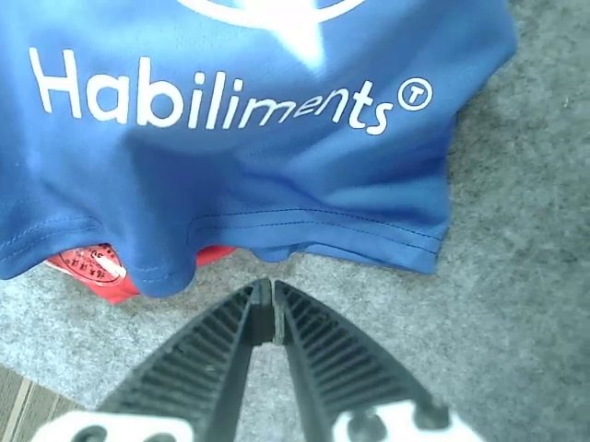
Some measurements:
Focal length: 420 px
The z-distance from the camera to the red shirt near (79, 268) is 20 centimetres.
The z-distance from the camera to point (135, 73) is 12 centimetres.
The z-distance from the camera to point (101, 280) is 21 centimetres.
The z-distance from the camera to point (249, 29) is 13 centimetres.
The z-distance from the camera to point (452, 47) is 15 centimetres.
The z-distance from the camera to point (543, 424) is 21 centimetres.
